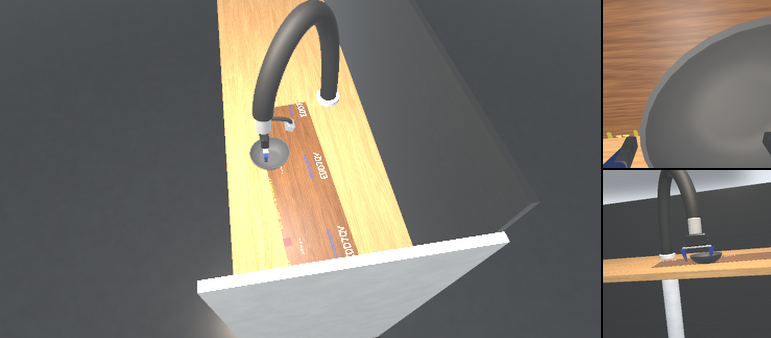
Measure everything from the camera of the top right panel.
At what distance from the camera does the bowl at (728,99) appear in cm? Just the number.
11
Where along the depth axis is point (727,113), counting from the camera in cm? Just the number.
12
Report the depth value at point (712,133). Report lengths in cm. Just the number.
13
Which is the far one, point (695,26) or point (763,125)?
point (763,125)
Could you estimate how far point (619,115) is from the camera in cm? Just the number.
12
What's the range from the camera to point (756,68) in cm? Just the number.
10
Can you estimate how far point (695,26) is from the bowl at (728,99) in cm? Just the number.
6
